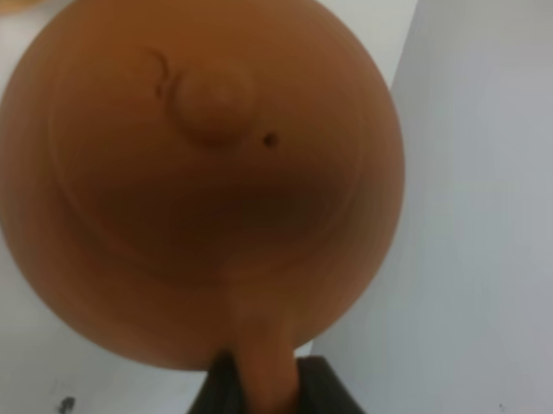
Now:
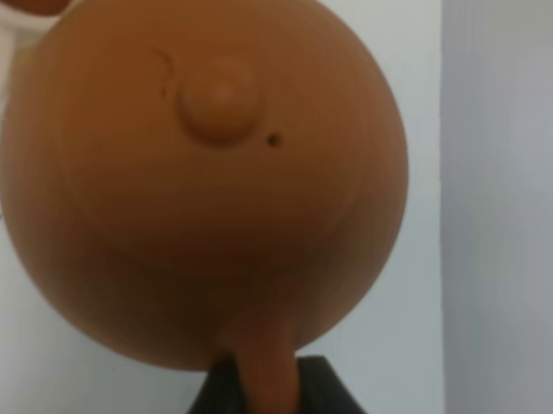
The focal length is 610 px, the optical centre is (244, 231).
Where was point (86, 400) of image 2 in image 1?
out of view
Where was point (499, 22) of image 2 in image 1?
[431, 119]
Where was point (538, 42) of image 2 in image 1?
[459, 149]
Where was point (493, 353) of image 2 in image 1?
out of view
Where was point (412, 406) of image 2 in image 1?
out of view
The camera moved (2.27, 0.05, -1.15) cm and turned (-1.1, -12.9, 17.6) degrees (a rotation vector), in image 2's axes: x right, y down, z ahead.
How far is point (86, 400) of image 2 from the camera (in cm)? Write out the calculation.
Match in image 1: out of view, so can't triangulate
Depth by eye ≈ 23.0 cm
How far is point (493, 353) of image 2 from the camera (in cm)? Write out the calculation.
Match in image 1: out of view, so can't triangulate
Depth by eye ≈ 40.9 cm
